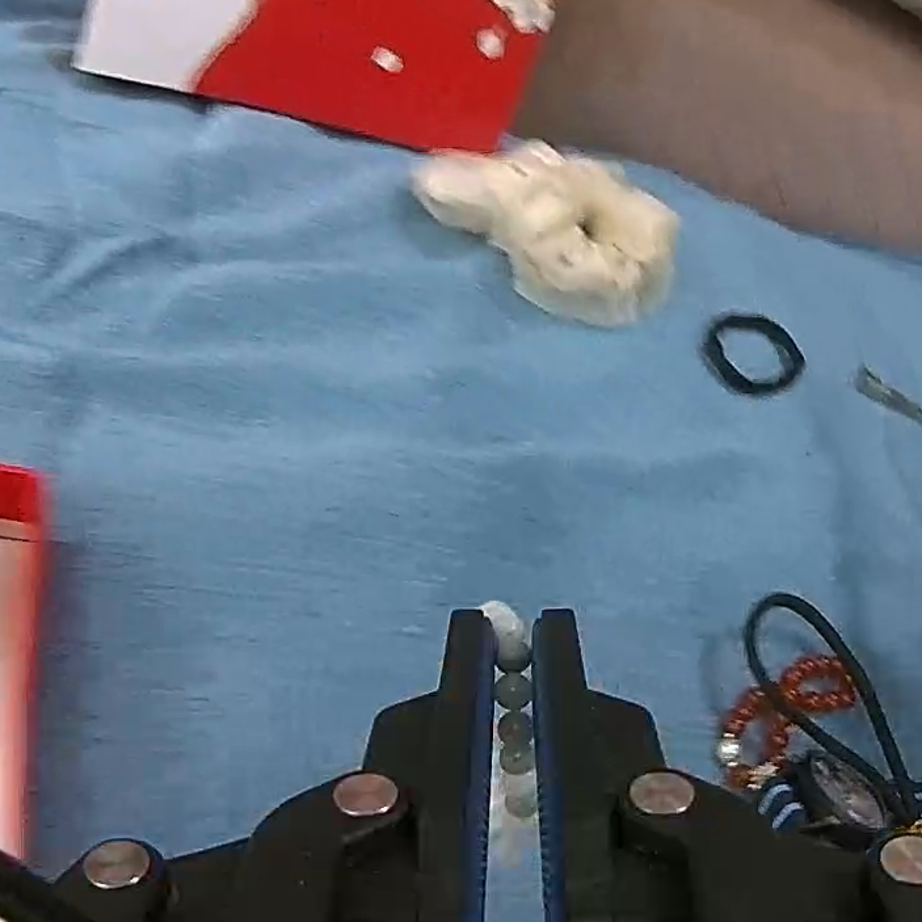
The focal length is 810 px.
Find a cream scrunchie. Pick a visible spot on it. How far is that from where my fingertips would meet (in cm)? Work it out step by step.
Where the fingertips would meet: at (513, 636), depth ≈ 13.1 cm
Cream scrunchie: at (589, 243), depth ≈ 35.8 cm
Forward = object depth - fingertip depth = 35.8 - 13.1 = 22.7 cm
Right of the fingertips ≈ 3.4 cm
Down from the fingertips ≈ -11.7 cm
Total distance = sqrt(forward^2 + right^2 + down^2) = sqrt(22.7^2 + 3.4^2 + (-11.7)^2) = 25.8 cm
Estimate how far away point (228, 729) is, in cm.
18.4
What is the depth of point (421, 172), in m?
0.357
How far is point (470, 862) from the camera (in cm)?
6.9
